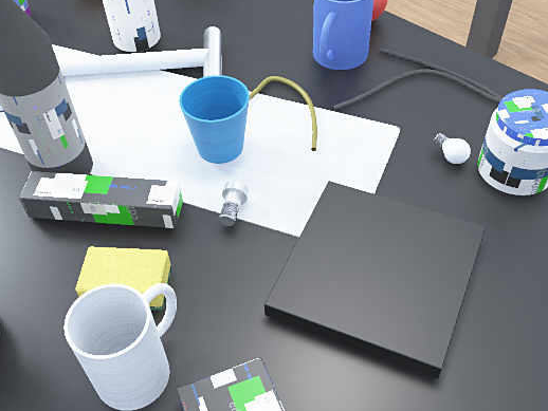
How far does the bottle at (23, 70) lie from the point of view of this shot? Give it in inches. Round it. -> 26 inches.
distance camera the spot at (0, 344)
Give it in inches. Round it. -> 26 inches.
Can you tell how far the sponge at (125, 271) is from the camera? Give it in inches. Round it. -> 27 inches.
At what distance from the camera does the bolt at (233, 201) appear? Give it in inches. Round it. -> 30 inches.
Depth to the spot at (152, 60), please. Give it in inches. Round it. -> 37 inches.
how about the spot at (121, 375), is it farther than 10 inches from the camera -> Yes.
